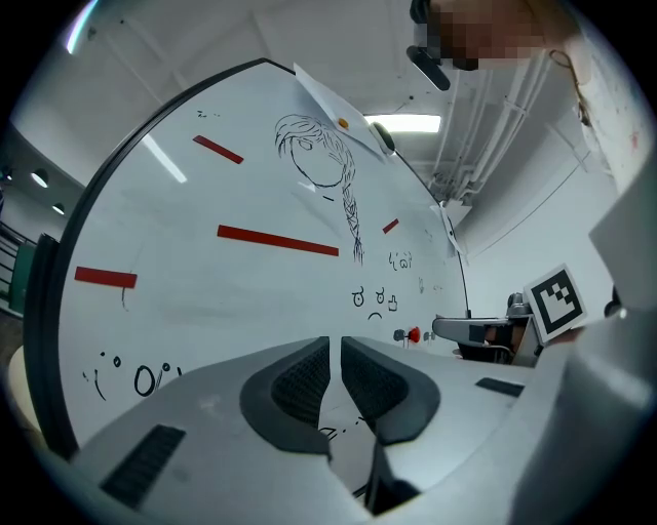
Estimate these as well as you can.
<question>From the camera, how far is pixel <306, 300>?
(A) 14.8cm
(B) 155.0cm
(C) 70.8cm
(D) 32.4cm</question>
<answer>(A)</answer>
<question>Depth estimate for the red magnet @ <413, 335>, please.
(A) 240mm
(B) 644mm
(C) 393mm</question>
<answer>(A)</answer>
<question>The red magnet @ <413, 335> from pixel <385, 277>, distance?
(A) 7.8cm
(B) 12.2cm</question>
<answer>(B)</answer>
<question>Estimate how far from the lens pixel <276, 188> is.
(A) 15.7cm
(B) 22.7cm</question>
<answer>(A)</answer>
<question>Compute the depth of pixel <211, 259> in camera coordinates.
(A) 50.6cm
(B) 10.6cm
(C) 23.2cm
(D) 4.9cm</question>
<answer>(B)</answer>
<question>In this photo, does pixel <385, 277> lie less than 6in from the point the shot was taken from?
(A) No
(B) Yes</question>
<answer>(A)</answer>
